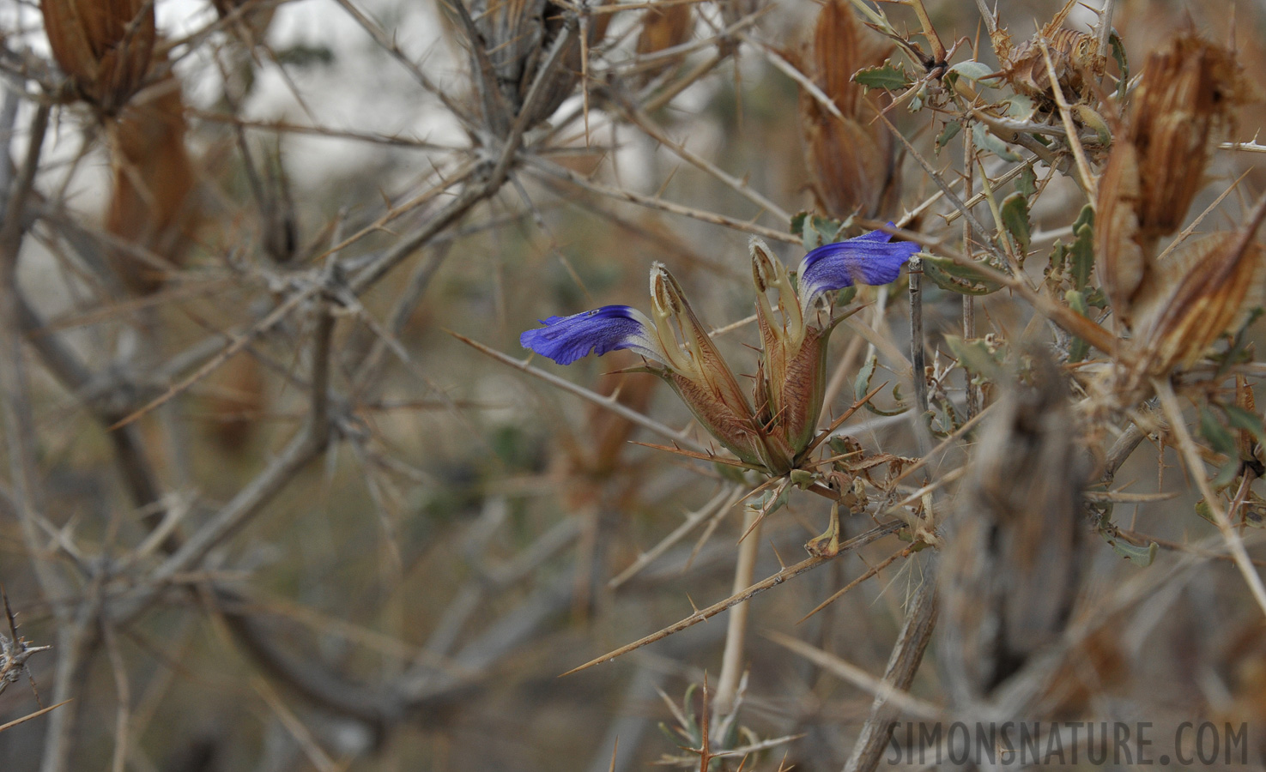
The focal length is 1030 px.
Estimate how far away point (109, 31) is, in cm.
21.9
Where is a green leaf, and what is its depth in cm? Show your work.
Location: (1082, 247)
Opposite edges: (1080, 289), (1087, 204)
Apparent size = sqrt((1087 - 1080)^2 + (289 - 204)^2) = 85 px
Real size: about 1.3 cm
Distance from the camera = focal length * real size / apparent size = 1030 * 1.3 / 85 = 15.8 cm
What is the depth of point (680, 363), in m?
0.167
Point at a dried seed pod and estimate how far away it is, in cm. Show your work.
Location: (1013, 538)
Opposite edges: (975, 700), (1050, 364)
Apparent size = sqrt((1050 - 975)^2 + (700 - 364)^2) = 344 px
Real size: about 3.9 cm
Distance from the camera = focal length * real size / apparent size = 1030 * 3.9 / 344 = 11.7 cm
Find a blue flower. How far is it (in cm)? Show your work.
Location: (594, 334)
Opposite edges: (519, 338), (653, 332)
Apparent size = sqrt((653 - 519)^2 + (338 - 332)^2) = 134 px
Real size: about 2.2 cm
Distance from the camera = focal length * real size / apparent size = 1030 * 2.2 / 134 = 16.9 cm
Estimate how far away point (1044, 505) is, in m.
0.115
